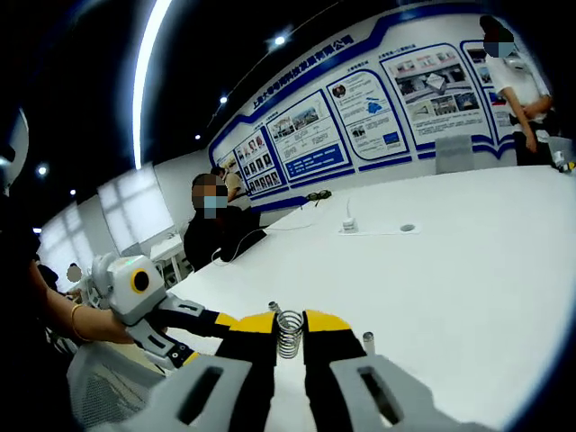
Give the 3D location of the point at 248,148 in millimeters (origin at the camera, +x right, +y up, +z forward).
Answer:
(-805, 1414, 3336)

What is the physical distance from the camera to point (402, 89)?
4.419 feet

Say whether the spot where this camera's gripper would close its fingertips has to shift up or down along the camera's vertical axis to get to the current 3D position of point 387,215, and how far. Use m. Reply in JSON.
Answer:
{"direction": "up", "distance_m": 0.084}

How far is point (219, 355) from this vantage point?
0.185 feet

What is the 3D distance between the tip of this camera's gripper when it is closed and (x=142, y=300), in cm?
17.1

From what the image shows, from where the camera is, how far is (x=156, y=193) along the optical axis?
12.046 ft

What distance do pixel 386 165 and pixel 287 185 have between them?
1.70m

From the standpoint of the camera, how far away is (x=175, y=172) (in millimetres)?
4022

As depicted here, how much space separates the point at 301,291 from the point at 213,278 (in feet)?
1.19

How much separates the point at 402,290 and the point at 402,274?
41 mm

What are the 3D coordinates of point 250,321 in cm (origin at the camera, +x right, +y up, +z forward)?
(-2.1, -5.1, 8.7)

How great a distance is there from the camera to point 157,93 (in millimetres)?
1880

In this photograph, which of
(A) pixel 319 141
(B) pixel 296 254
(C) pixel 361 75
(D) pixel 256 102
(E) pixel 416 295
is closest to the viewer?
(E) pixel 416 295

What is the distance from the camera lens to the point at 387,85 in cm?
142.8

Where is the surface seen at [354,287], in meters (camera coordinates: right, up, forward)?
(0.114, -0.118, 0.318)

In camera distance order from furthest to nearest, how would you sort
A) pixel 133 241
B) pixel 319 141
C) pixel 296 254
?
pixel 133 241
pixel 319 141
pixel 296 254

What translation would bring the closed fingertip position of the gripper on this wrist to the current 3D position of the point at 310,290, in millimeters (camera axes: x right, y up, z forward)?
(35, -73, 235)

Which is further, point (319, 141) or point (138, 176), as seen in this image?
point (138, 176)

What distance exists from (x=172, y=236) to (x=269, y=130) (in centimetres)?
277.9

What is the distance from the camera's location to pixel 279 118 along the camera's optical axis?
101.36 inches

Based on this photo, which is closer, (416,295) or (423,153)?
(416,295)

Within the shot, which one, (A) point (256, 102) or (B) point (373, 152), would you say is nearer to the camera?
(B) point (373, 152)

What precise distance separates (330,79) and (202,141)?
3950mm

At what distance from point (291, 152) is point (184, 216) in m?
3.09

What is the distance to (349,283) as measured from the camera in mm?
333

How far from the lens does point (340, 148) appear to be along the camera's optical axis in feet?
7.31

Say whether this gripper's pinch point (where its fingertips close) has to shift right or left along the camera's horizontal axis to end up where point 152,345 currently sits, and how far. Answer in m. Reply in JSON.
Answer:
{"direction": "left", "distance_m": 0.141}
